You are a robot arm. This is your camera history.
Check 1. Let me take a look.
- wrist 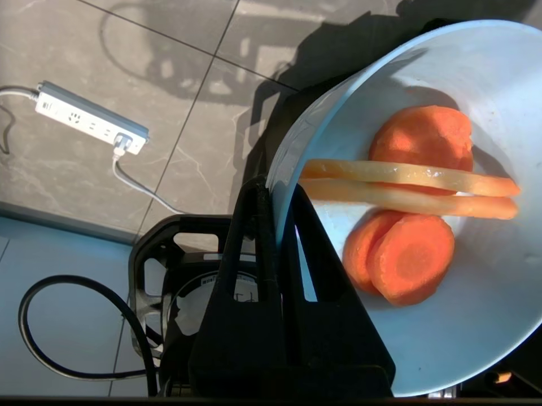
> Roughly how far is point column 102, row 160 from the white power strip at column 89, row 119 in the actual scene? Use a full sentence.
The white power strip at column 89, row 119 lies at a distance from point column 102, row 160 of about 143 mm.
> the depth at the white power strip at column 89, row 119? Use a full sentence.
The distance from the camera to the white power strip at column 89, row 119 comes out to 728 mm.
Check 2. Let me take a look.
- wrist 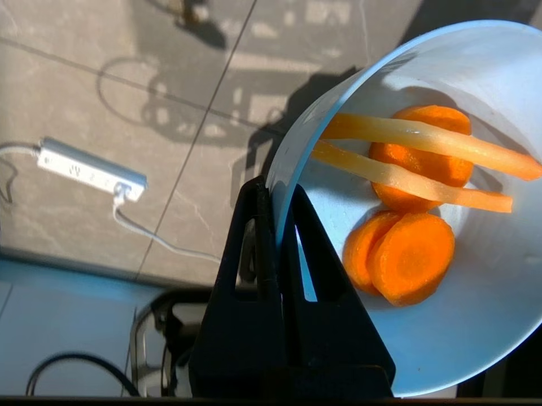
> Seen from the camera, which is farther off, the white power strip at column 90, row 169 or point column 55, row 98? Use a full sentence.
Out of the white power strip at column 90, row 169 and point column 55, row 98, the one further from the camera is the white power strip at column 90, row 169.
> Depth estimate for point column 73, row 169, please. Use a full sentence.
The scene depth at point column 73, row 169 is 746 mm.
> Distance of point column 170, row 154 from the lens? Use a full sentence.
Point column 170, row 154 lies at roughly 767 mm from the camera.
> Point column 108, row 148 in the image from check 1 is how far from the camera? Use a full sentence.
The picture puts point column 108, row 148 in the image from check 1 at a depth of 818 mm.
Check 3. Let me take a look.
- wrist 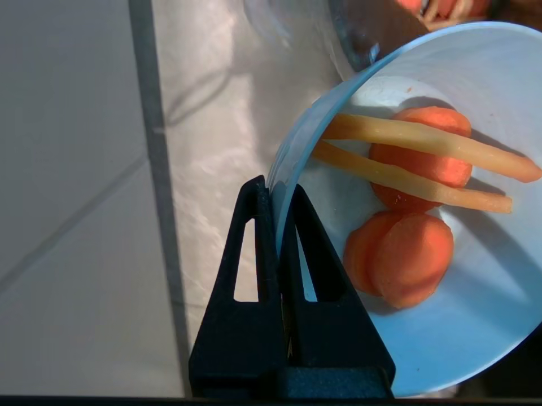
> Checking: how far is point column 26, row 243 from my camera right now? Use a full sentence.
The scene depth at point column 26, row 243 is 264 mm.
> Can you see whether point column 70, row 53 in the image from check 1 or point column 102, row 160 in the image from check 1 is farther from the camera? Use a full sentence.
Of point column 70, row 53 in the image from check 1 and point column 102, row 160 in the image from check 1, the one farther from the camera is point column 102, row 160 in the image from check 1.
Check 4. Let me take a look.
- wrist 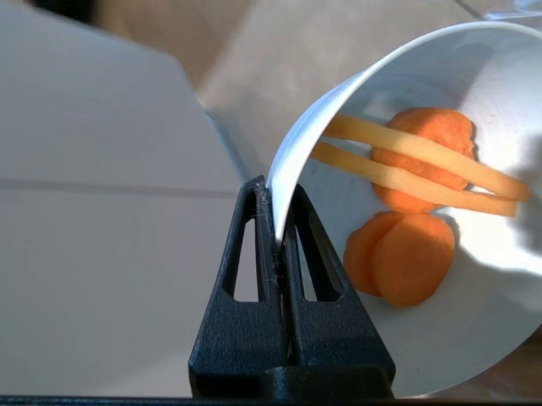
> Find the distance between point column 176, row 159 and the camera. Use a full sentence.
Relative to the camera, point column 176, row 159 sits at a depth of 523 mm.
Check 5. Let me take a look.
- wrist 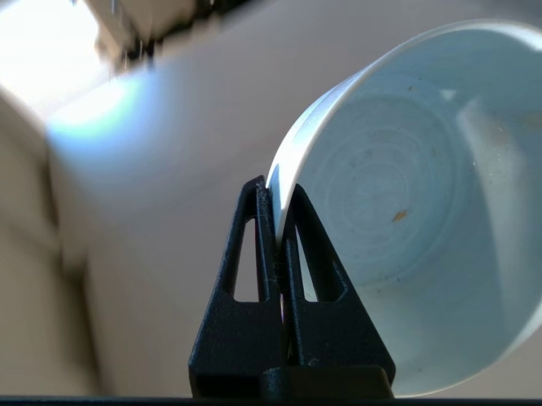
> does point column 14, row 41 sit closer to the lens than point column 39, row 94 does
no
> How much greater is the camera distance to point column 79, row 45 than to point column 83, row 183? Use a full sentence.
Point column 79, row 45 sits deeper in the scene than point column 83, row 183, by 1490 mm.
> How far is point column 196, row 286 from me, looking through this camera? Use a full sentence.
The z-distance from the camera to point column 196, row 286 is 395 mm.
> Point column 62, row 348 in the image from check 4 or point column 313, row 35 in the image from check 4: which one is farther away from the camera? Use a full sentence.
Of the two, point column 62, row 348 in the image from check 4 and point column 313, row 35 in the image from check 4, the farther is point column 313, row 35 in the image from check 4.
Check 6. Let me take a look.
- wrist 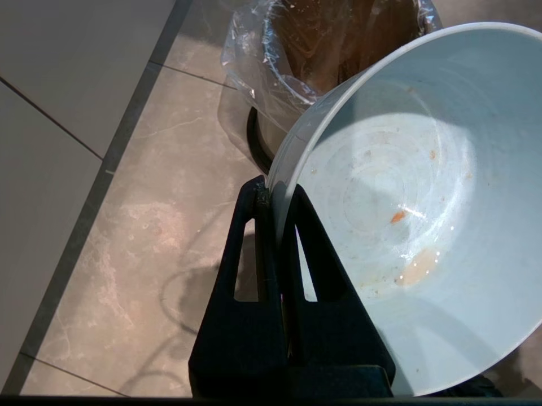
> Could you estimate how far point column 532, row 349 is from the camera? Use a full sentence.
The depth of point column 532, row 349 is 692 mm.
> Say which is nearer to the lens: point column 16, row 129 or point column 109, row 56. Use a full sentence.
Looking at point column 16, row 129 and point column 109, row 56, the camera sits closer to point column 16, row 129.
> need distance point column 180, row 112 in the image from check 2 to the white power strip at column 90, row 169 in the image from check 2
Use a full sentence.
Measured point to point, point column 180, row 112 in the image from check 2 and the white power strip at column 90, row 169 in the image from check 2 are 239 mm apart.
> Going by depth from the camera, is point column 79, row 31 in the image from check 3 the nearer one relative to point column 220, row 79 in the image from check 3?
yes
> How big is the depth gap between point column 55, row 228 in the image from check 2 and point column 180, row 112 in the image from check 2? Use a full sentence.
From the viewpoint, point column 55, row 228 in the image from check 2 is farther than point column 180, row 112 in the image from check 2 by approximately 226 mm.
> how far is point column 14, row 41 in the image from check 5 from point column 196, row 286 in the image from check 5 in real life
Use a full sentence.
The straight-line distance between point column 196, row 286 in the image from check 5 and point column 14, row 41 in the image from check 5 is 2610 mm.
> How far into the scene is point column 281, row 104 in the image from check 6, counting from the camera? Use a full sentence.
The distance from the camera to point column 281, row 104 in the image from check 6 comes out to 445 mm.
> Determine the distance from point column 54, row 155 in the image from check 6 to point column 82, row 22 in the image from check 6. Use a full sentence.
The distance of point column 54, row 155 in the image from check 6 from point column 82, row 22 in the image from check 6 is about 167 mm.
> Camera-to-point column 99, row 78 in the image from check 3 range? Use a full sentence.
Point column 99, row 78 in the image from check 3 appears at a camera distance of 349 mm.
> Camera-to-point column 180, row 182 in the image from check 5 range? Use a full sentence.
Point column 180, row 182 in the image from check 5 is at a depth of 485 mm.
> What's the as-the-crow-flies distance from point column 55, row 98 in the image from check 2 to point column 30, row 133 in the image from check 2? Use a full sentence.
The distance separating point column 55, row 98 in the image from check 2 and point column 30, row 133 in the image from check 2 is roughly 115 mm.
